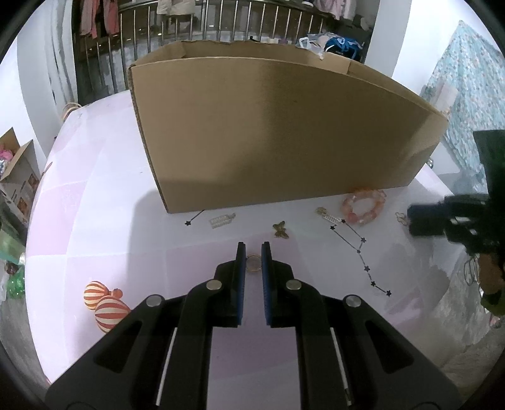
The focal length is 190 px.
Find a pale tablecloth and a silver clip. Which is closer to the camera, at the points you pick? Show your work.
Pale tablecloth: pixel (95, 226), depth ≈ 12.9 cm
Silver clip: pixel (222, 220), depth ≈ 15.2 cm
Compare the depths: 12.9 < 15.2
Answer: pale tablecloth
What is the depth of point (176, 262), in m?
0.124
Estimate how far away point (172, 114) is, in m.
0.086
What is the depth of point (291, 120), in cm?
10.4
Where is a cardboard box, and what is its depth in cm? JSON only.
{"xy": [284, 138], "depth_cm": 11.4}
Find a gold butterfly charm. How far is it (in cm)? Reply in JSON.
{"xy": [280, 229], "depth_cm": 15.2}
